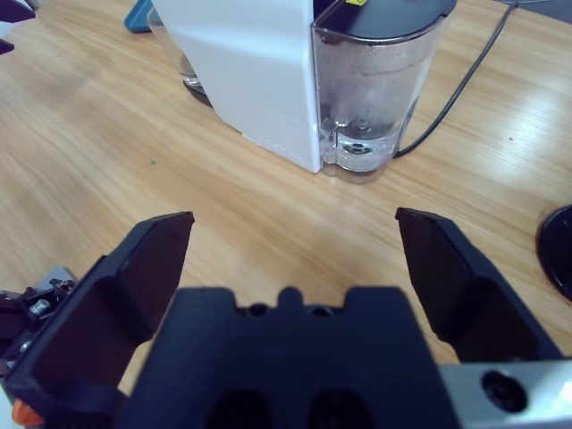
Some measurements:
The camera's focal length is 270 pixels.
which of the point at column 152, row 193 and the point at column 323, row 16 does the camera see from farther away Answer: point at column 152, row 193
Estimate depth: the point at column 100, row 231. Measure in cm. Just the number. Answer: 33.5
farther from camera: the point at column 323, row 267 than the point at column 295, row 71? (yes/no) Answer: Yes.
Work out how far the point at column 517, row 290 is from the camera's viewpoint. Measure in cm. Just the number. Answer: 24.3
